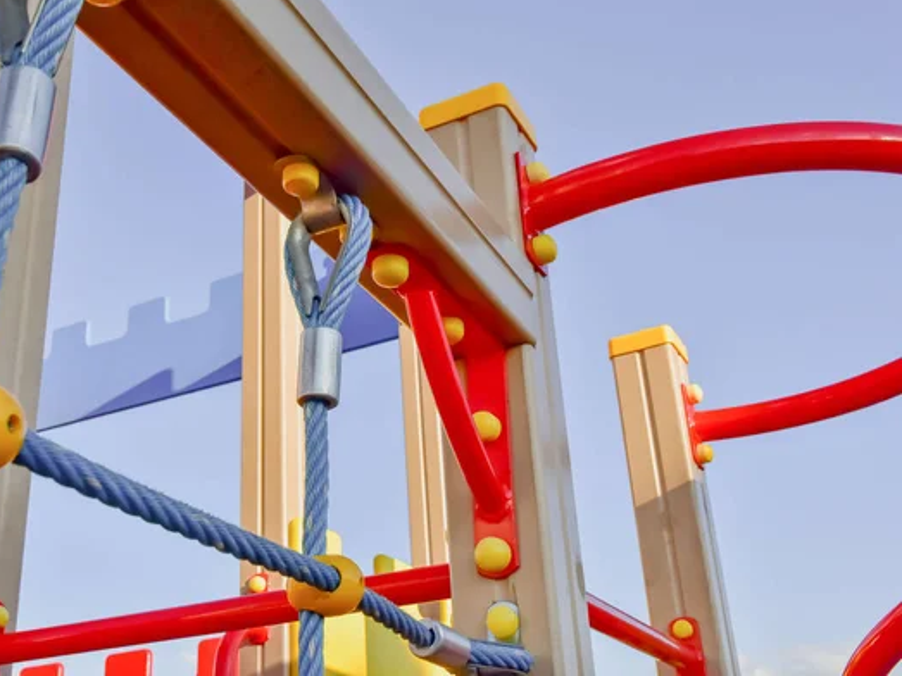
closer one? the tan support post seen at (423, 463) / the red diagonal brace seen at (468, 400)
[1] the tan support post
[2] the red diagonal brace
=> 2
